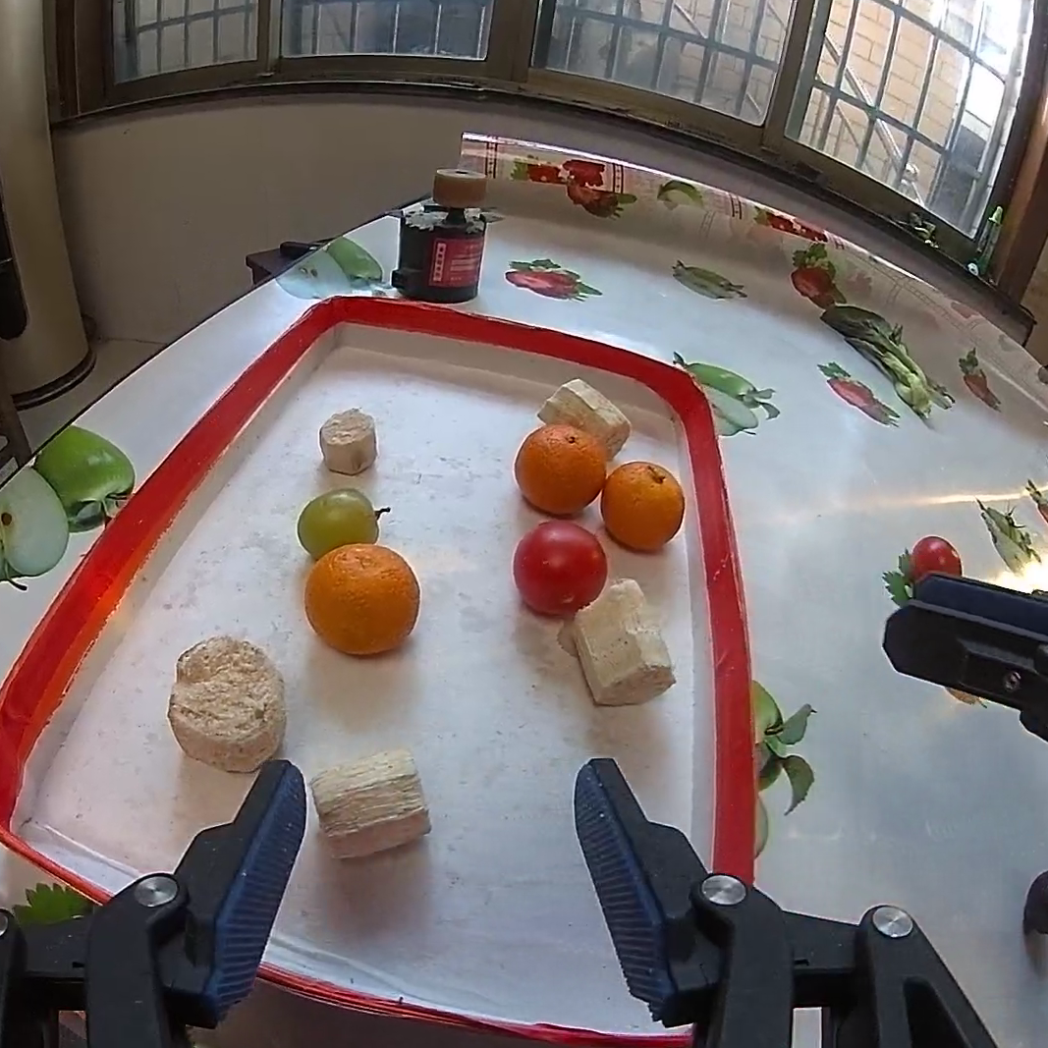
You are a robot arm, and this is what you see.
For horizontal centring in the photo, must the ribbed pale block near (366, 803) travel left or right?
right
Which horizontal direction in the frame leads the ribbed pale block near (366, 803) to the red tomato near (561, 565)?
right
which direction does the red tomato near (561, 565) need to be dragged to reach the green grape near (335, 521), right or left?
left
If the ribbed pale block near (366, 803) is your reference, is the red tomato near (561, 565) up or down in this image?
up
